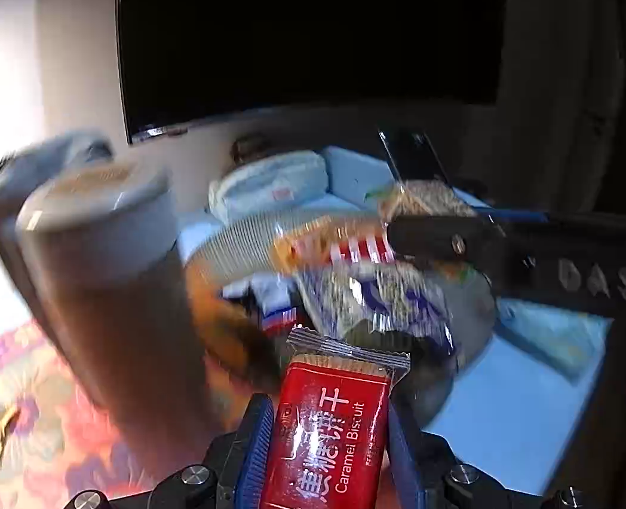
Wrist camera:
Question: Tell me how far into the scene the surface at column 285, row 105 sits, measured from the camera. Answer in cm. Answer in a sentence.
Answer: From the viewpoint of this photo, the surface at column 285, row 105 is 48.2 cm away.

Question: How much farther than the surface at column 160, row 394 is the surface at column 514, row 172 from the camera (cm)? Answer in a sentence.
Answer: Seen from the camera, the surface at column 514, row 172 lies further off than the surface at column 160, row 394 by about 98.2 cm.

Question: Measure how much further back the surface at column 307, row 55 is relative to the surface at column 467, row 316. Answer in cm. Answer in a sentence.
Answer: The distance from the camera to the surface at column 307, row 55 minus the distance to the surface at column 467, row 316 comes out to 22.6 cm.

Question: For my depth test, please say which of the surface at column 395, row 347 and the surface at column 433, row 150 is the farther object. Answer in a sentence.
Answer: Checking the surface at column 395, row 347 against the surface at column 433, row 150, the farther from the camera turns out to be the surface at column 433, row 150.

